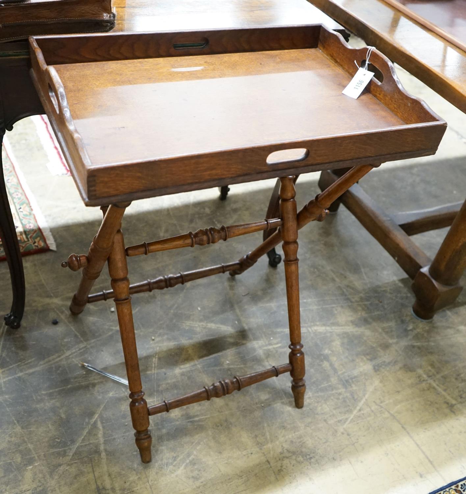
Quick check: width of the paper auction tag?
~3 cm
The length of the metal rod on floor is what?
~11 cm
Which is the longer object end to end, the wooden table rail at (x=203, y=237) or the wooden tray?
The wooden tray
